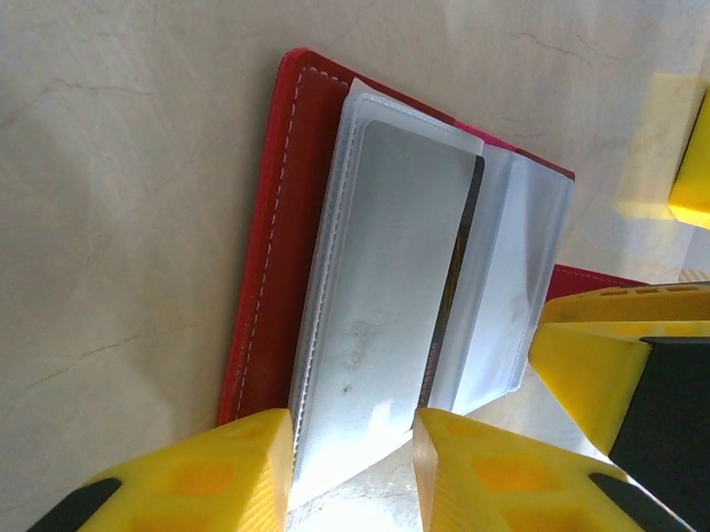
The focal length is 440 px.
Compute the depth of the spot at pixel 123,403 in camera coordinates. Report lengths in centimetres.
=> It's 7.8 centimetres away.
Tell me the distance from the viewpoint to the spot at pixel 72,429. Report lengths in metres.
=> 0.073 metres, roughly.
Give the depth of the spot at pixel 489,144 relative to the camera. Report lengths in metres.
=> 0.126 metres, roughly.
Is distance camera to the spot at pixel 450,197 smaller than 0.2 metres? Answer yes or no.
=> Yes.
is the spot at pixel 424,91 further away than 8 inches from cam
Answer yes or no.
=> No.
